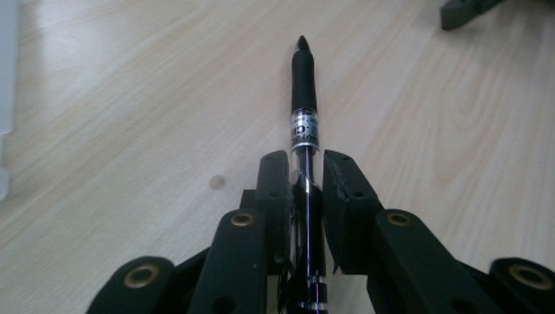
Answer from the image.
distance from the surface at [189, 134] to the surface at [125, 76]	4.5 centimetres
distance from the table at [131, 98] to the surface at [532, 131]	21.1 centimetres
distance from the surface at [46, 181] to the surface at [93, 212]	2.3 centimetres
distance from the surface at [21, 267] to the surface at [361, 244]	10.6 centimetres
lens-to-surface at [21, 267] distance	9.1 centimetres
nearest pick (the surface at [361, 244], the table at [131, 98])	the surface at [361, 244]
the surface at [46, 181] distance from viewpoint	10.5 centimetres
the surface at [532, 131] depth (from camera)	15.8 centimetres
